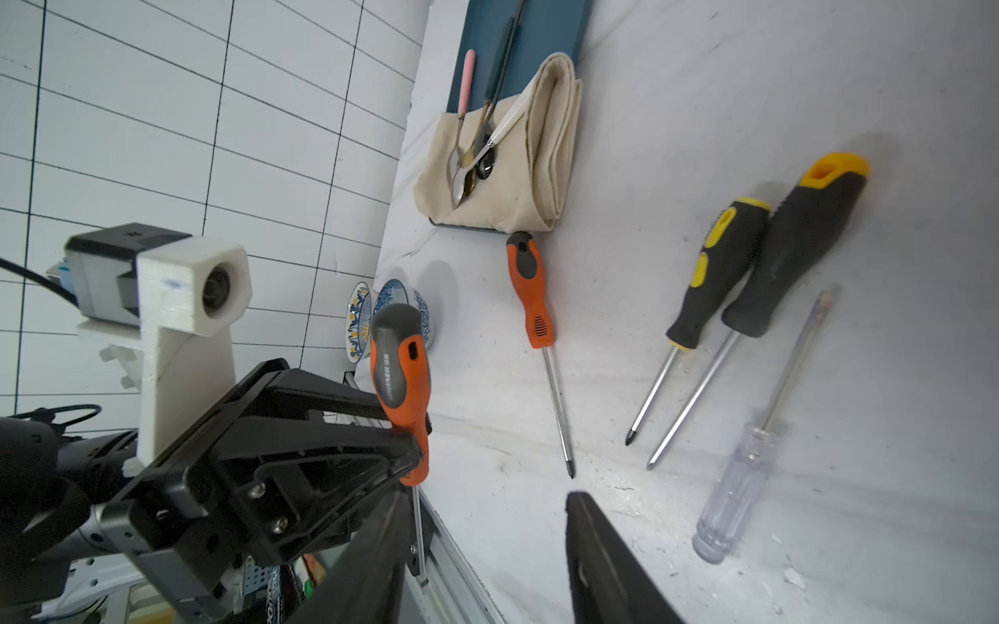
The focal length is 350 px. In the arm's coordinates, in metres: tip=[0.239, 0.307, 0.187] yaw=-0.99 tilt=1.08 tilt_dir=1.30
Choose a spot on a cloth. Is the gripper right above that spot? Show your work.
Cloth: pixel (518, 200)
Going straight down, the gripper lands at: (721, 461)
Offset right in the picture ≈ -0.124 m
Offset up in the picture ≈ 0.201 m
Picture right, in the arm's axes = (cos(yaw), sin(yaw)) = (cos(-0.99), sin(-0.99)) = (0.549, -0.836)
Picture up, in the arm's axes = (-sin(yaw), cos(yaw)) = (0.836, 0.549)
Move = offset right × picture right + offset up × picture up = -0.124 × (0.549, -0.836) + 0.201 × (0.836, 0.549) = (0.100, 0.214) m
Target = tip + move = (0.239, 0.307) + (0.100, 0.214) = (0.339, 0.521) m
Length of the move = √(0.100² + 0.214²) = 0.236 m
Lined up (within 0.02 m)? 0.236 ≥ 0.02, so no
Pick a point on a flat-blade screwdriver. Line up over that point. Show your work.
Flat-blade screwdriver: pixel (525, 265)
Going straight down, the gripper lands at: (721, 461)
Offset right in the picture ≈ -0.126 m
Offset up in the picture ≈ 0.144 m
Picture right, in the arm's axes = (cos(yaw), sin(yaw)) = (cos(-0.99), sin(-0.99)) = (0.549, -0.836)
Picture up, in the arm's axes = (-sin(yaw), cos(yaw)) = (0.836, 0.549)
Move = offset right × picture right + offset up × picture up = -0.126 × (0.549, -0.836) + 0.144 × (0.836, 0.549) = (0.051, 0.184) m
Target = tip + move = (0.239, 0.307) + (0.051, 0.184) = (0.290, 0.491) m
Length of the move = √(0.051² + 0.184²) = 0.191 m
Lined up before the move (within 0.02 m)? 0.191 ≥ 0.02, so no
